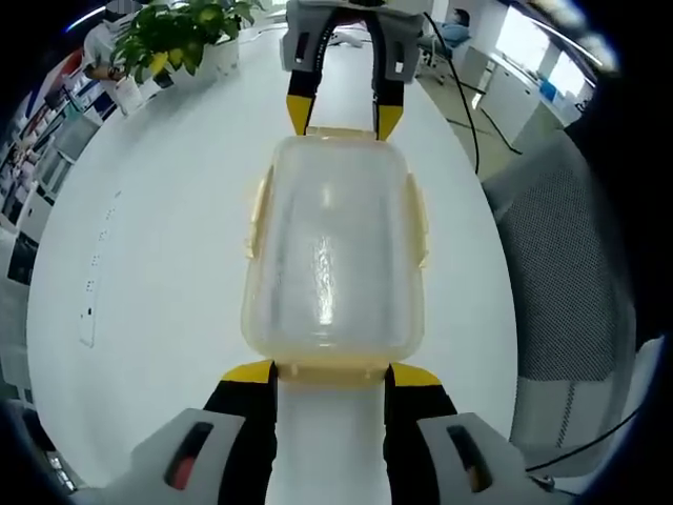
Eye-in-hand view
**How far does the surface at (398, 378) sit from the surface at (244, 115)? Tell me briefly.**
Around 16.3 in, point to point.

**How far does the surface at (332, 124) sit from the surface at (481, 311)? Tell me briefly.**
Around 12.6 in, point to point.

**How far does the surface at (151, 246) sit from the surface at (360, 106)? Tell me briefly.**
Around 15.2 in, point to point.

